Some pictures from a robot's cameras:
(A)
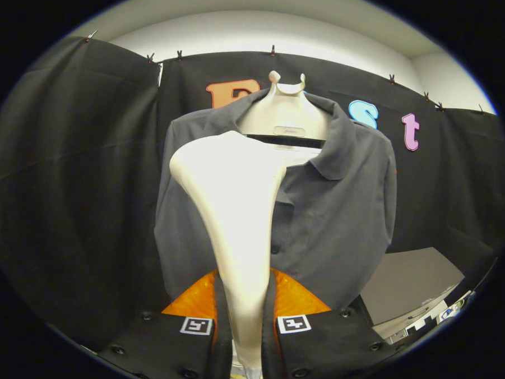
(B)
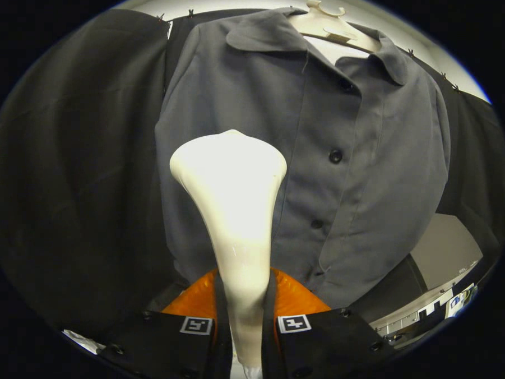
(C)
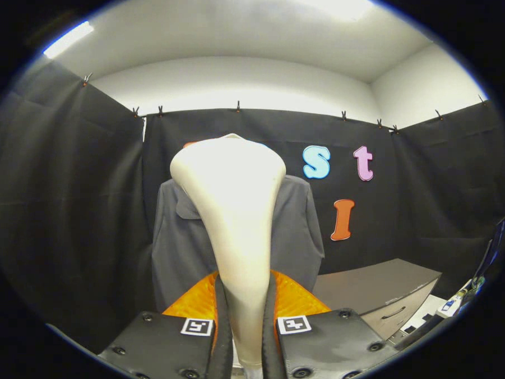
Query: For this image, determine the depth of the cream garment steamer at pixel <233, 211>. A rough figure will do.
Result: 0.12 metres.
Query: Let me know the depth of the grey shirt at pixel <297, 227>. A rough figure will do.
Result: 0.45 metres.
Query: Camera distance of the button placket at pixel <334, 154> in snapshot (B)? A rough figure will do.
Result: 0.19 metres.
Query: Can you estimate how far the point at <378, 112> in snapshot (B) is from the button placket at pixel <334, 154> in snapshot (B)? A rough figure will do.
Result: 0.11 metres.
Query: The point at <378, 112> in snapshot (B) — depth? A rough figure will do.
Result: 0.18 metres.
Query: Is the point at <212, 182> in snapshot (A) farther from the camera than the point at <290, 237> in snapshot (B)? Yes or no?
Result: No.
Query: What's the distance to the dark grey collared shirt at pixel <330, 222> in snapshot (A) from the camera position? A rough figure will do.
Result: 0.27 metres.
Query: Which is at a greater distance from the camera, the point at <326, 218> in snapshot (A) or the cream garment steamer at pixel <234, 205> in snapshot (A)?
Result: The point at <326, 218> in snapshot (A).
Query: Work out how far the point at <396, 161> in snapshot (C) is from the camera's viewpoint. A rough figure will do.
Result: 1.19 metres.
